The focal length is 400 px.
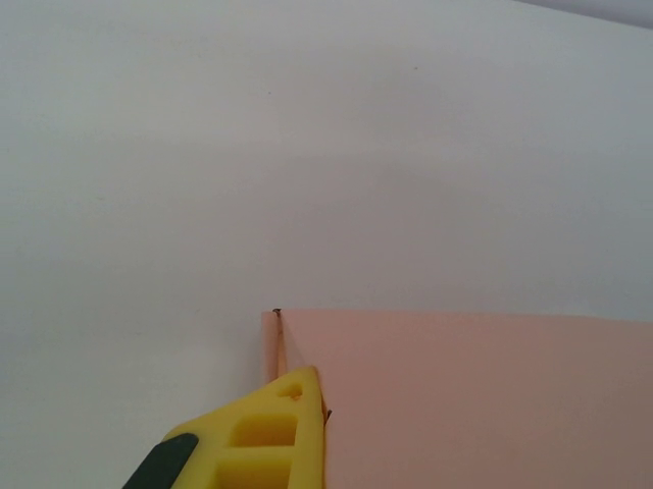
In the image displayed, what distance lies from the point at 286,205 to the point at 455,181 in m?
0.116

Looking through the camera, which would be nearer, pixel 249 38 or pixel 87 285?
pixel 87 285

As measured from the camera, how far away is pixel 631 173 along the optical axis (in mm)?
307

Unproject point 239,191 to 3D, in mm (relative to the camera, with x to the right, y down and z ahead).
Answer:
(-48, -31, 230)

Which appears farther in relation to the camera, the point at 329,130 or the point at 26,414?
the point at 329,130

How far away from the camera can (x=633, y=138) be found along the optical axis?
32.3 cm

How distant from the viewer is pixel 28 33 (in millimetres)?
239

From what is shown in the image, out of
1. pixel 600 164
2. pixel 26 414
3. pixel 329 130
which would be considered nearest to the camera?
pixel 26 414

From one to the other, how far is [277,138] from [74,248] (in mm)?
128

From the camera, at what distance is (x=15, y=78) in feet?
0.742

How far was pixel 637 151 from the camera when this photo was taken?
318 mm

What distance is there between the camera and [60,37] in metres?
0.243

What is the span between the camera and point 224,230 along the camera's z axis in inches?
8.61

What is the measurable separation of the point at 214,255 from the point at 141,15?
177mm

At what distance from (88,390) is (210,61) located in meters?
0.205

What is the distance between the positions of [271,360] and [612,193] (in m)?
0.277

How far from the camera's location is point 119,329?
18.9 cm

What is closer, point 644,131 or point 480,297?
point 480,297

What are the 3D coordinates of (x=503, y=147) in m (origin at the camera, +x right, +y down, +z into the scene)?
(0.131, -0.070, 0.288)

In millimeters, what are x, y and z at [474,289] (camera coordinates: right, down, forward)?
(91, 27, 238)

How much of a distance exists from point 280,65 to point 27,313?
0.681 feet

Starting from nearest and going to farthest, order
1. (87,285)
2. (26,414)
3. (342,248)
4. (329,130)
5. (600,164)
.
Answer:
(26,414) < (87,285) < (342,248) < (329,130) < (600,164)

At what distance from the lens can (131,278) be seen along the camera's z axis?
19.9cm
